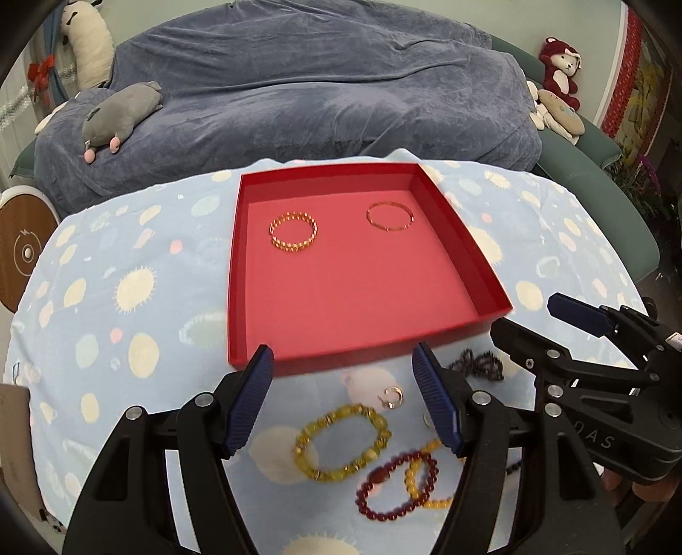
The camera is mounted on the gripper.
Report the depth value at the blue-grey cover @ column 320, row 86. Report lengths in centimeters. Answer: approx. 83.6 cm
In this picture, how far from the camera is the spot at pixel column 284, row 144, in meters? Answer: approx. 0.731 m
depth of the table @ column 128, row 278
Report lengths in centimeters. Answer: approx. 24.9 cm
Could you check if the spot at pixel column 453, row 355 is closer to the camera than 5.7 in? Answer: nope
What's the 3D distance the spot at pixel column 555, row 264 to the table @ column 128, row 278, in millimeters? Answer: approx. 604 mm
